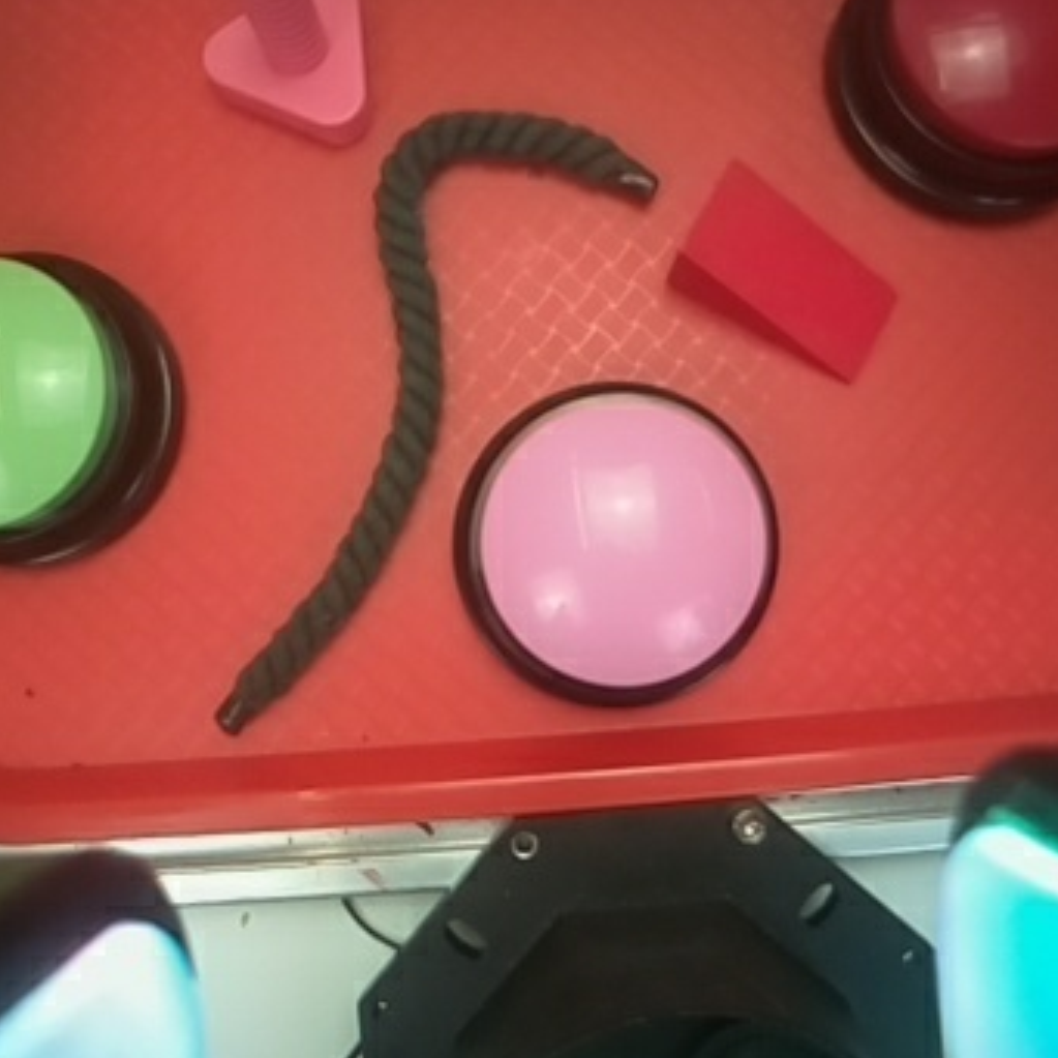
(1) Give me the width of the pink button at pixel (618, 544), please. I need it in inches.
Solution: 3.2 inches.
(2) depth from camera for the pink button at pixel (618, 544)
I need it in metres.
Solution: 0.254 metres.
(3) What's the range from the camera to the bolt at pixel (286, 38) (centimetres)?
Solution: 27.2 centimetres.
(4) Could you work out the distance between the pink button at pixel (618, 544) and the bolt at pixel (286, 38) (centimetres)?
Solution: 16.4 centimetres.
